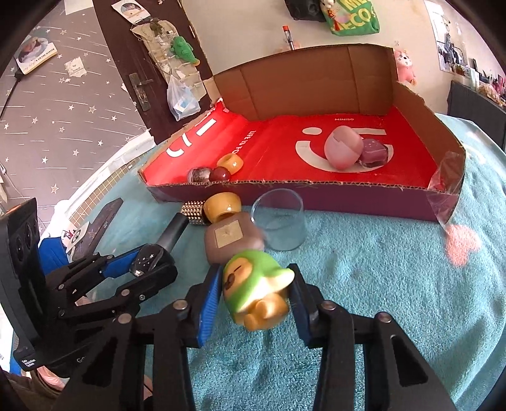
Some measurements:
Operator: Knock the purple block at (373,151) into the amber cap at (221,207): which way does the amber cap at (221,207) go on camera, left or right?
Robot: left
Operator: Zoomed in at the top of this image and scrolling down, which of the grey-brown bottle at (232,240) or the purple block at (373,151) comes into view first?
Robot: the purple block
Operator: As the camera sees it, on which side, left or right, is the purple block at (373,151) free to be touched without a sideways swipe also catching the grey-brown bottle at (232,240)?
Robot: right
